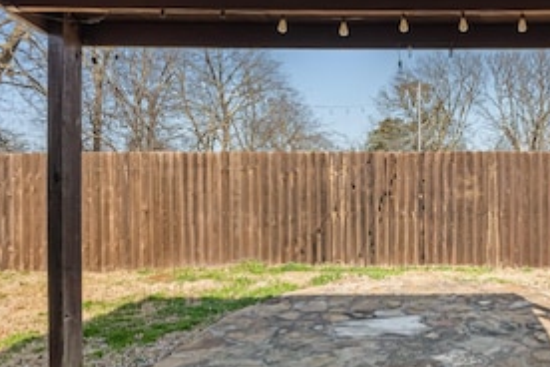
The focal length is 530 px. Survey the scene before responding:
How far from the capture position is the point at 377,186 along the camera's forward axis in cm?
754

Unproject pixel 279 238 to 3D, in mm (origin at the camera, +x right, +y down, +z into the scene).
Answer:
(153, 805, 7937)

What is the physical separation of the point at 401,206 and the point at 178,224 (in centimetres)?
322

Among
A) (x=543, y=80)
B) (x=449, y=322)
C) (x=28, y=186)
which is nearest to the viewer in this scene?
(x=449, y=322)

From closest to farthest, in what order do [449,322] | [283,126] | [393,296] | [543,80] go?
[449,322]
[393,296]
[543,80]
[283,126]

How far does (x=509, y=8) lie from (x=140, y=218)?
6.61 m

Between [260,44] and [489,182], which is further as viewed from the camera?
[489,182]

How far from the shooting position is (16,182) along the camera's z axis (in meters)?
8.72

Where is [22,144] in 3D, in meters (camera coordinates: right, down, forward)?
(-5.20, -0.83, 13.49)

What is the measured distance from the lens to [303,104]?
57.1 ft

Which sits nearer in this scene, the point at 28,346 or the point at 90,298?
the point at 28,346

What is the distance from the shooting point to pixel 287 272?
24.6 feet

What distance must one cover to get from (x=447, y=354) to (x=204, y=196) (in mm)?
5128

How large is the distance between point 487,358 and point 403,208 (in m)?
4.14

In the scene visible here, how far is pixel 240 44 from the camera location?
11.4 ft

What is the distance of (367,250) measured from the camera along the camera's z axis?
7617 mm

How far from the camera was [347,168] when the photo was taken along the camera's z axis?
7.67 meters

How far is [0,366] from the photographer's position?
4284 millimetres

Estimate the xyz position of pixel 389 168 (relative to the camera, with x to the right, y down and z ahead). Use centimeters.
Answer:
(169, -21, 749)

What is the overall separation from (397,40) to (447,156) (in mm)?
4394

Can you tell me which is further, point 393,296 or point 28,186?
point 28,186

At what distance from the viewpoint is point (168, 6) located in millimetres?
3123

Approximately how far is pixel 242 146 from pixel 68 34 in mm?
13232
